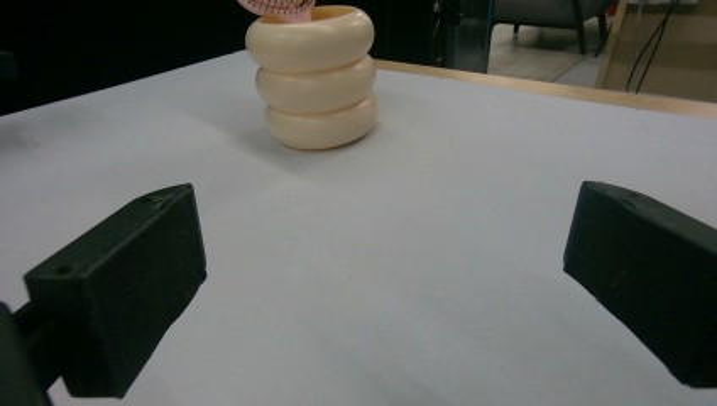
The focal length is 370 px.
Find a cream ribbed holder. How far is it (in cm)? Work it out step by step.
Pixel: (310, 54)
Edges: (307, 23), (330, 147)
Apparent size = sqrt((330 - 307)**2 + (147 - 23)**2) = 126 px
Real size ~ 9.5 cm
Depth = focal length * real size / apparent size = 370 * 9.5 / 126 = 27.9 cm
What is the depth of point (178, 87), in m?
0.511
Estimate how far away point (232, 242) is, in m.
0.222
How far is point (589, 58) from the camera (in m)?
2.785
